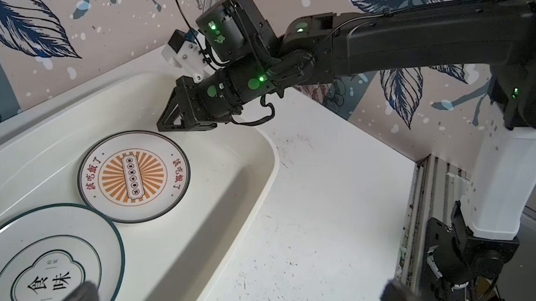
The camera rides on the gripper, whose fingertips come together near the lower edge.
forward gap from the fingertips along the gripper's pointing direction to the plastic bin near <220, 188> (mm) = 371
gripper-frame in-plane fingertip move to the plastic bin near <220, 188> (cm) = left by 3, then down by 25
